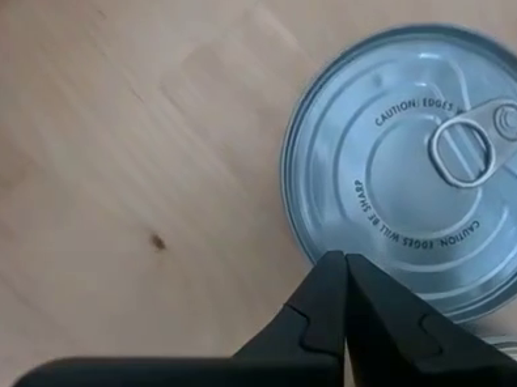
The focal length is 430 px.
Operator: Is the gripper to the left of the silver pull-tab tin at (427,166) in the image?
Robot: Yes.
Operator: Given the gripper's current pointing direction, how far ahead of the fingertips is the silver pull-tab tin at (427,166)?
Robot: 1.8 inches.
